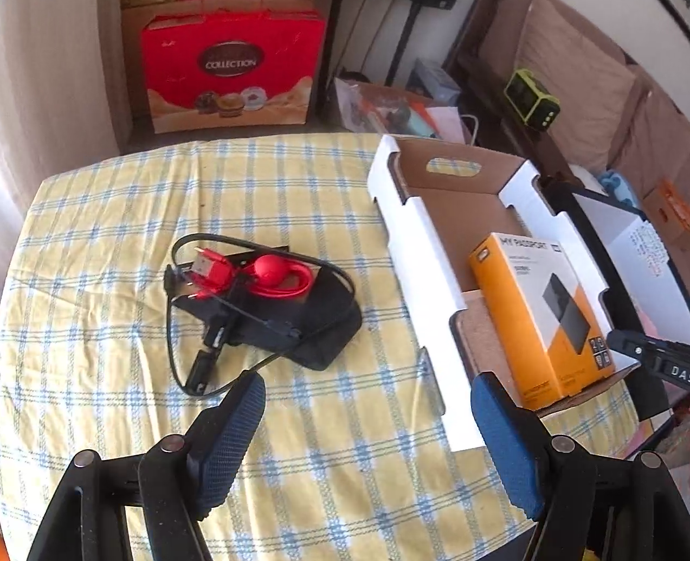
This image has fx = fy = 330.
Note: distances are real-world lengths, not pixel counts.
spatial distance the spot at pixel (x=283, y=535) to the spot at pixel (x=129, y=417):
0.121 meters
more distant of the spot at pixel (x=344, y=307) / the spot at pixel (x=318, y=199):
the spot at pixel (x=318, y=199)
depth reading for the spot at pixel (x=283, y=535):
0.153 meters
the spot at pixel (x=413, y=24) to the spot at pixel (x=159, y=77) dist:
0.709 meters
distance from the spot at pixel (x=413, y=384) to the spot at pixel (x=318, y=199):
0.181 meters
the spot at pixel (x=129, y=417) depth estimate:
0.170 meters
